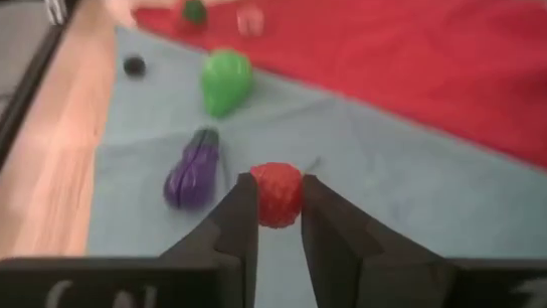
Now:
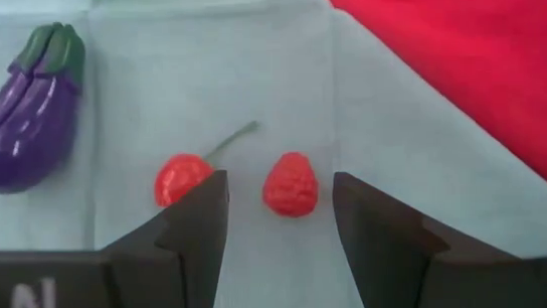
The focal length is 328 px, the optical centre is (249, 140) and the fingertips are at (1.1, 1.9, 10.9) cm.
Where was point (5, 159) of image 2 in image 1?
[189, 189]
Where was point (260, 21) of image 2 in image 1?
[308, 113]
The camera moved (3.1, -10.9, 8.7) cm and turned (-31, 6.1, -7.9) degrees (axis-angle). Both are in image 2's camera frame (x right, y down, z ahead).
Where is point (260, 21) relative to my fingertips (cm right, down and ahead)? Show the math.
Same point in image 1: (308, 113)
Lens distortion: small
Corrected for the turn = (308, 113) rotated by (31, -6.1, 7.9) degrees = (298, -84)
Shift in y = -84 - 21 = -105 px
Pixels from centre = -84 - 140 = -224 px
Depth = (focal length · move down - pixels from centre · move ahead) / shift = (328 · (-10.9) - (-224) · 8.7) / (-105) = (-3575.2 - (-1948.8)) / (-105) = -1626.4 / (-105) = 15.5 cm
Right of the camera = (x - centre x) · depth / focal length = (260 - 249) · 15.5 / 328 = 0.5 cm
Down from the camera = (y - centre y) · depth / focal length = (21 - 140) · 15.5 / 328 = -5.6 cm
Offset = (right, down, depth) - fingertips = (0.5, -5.6, 15.5) - (1.1, 1.9, 10.9) = (-0.6, -7.5, 4.6) cm
Between the fingers? no
